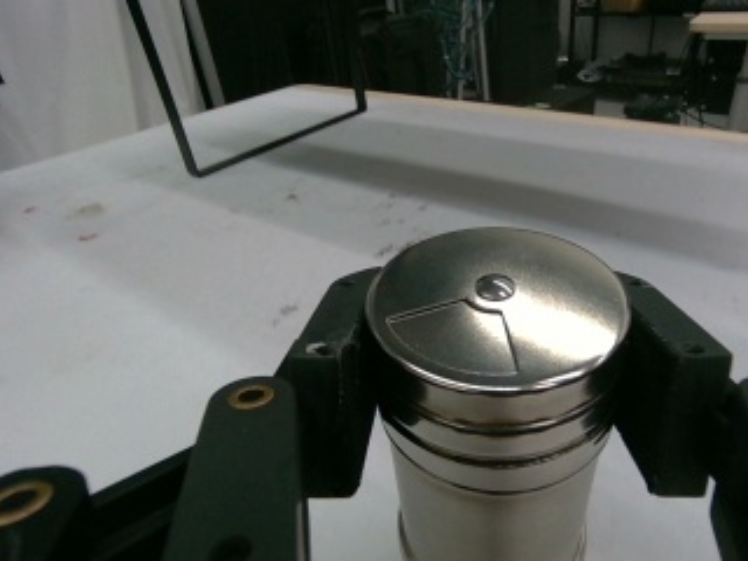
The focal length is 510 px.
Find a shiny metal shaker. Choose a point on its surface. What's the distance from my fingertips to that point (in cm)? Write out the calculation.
Where the fingertips would meet: pixel (479, 308), depth: about 11.2 cm
Shiny metal shaker: pixel (499, 305), depth: about 7.9 cm
Ahead = object depth - fingertip depth = 7.9 - 11.2 = -3.3 cm
Right of the fingertips: about 0.1 cm
Down from the fingertips: about -0.2 cm
Distance = sqrt(ahead^2 + right^2 + down^2) = sqrt((-3.3)^2 + 0.1^2 + (-0.2)^2) = 3.3 cm
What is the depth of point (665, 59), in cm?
280.9
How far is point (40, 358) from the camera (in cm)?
23.5
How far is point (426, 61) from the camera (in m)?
2.126
